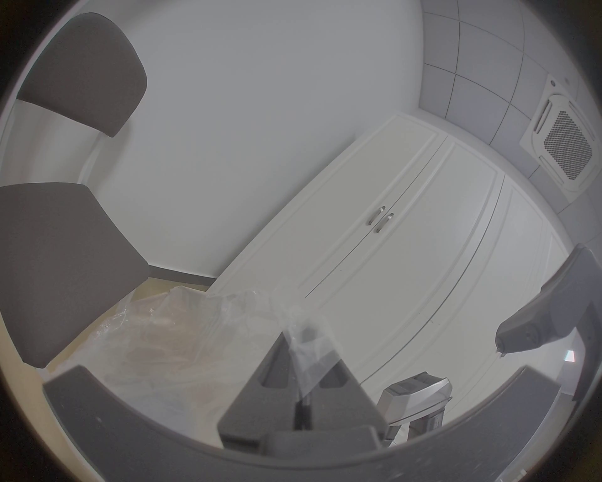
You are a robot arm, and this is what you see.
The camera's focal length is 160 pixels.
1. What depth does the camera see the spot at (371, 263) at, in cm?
59.4 cm
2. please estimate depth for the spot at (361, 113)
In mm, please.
900 mm
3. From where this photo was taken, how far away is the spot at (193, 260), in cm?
90.0 cm
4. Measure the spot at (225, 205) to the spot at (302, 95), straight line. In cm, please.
67.3 cm
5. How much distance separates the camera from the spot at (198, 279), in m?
1.006 m
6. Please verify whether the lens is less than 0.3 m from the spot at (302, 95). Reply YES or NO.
NO
